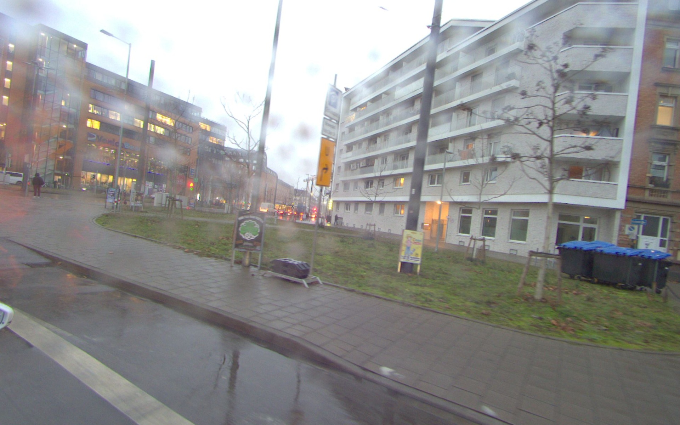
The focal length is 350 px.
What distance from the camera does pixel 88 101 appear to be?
7657 centimetres

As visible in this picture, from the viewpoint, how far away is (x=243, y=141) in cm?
1267

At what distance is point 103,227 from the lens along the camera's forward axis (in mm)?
12078

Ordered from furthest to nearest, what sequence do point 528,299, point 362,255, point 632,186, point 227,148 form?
1. point 632,186
2. point 362,255
3. point 227,148
4. point 528,299

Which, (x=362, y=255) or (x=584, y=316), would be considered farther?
(x=362, y=255)

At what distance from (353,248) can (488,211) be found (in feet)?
63.6

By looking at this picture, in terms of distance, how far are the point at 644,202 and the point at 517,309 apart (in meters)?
22.3

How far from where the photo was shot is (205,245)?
10.5m

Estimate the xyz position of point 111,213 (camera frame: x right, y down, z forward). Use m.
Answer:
(-11.82, -0.42, 17.95)

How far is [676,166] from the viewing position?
22360 millimetres

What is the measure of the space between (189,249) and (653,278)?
15707 millimetres

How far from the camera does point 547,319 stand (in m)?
6.40

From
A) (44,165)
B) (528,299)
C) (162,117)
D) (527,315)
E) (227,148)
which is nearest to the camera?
(527,315)

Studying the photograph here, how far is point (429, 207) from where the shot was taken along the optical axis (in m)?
36.5

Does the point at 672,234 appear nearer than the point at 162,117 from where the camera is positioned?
No

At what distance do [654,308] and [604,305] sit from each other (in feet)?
5.24

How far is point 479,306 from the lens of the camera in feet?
23.2

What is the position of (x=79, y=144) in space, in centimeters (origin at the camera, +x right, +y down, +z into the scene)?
(-5699, -1613, 7589)

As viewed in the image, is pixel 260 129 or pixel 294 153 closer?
pixel 294 153

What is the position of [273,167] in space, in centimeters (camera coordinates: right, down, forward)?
(-131, -101, 674)

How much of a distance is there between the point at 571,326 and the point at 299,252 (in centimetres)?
833

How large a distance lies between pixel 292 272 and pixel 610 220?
82.6 feet

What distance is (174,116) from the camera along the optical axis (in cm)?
1660
